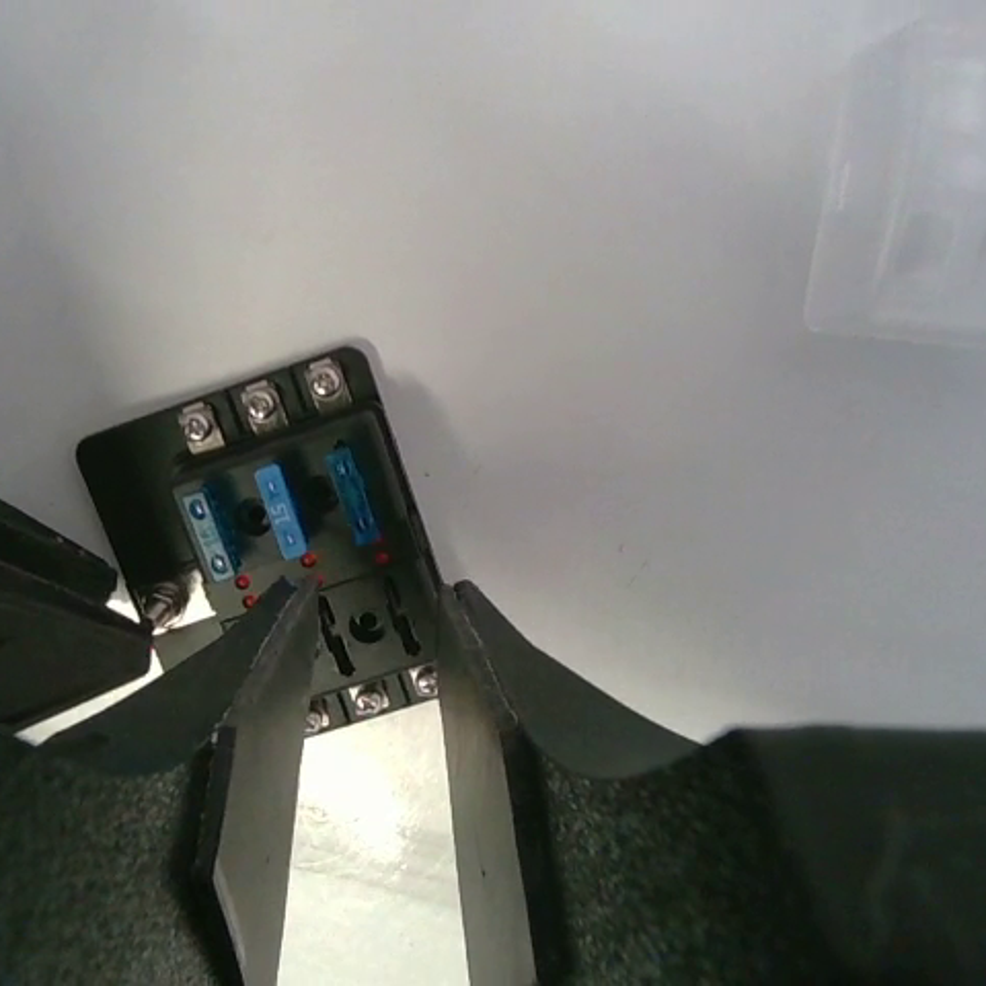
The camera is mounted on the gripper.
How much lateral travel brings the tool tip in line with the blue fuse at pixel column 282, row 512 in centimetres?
Left: 1.7cm

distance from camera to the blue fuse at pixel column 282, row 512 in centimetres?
16.8cm

